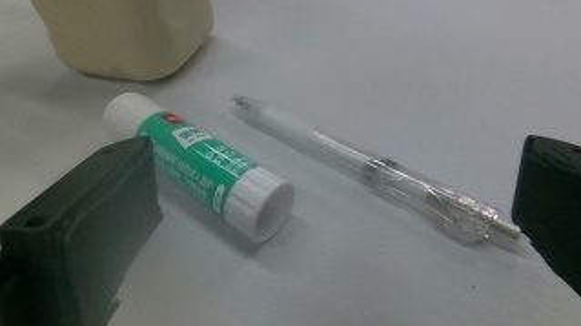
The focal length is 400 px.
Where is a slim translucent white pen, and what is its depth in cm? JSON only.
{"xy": [470, 221], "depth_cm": 15.1}
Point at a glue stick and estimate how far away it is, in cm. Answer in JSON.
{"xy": [232, 184], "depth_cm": 14.2}
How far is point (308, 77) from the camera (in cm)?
23.8
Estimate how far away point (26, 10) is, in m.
0.320
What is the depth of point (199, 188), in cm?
15.0
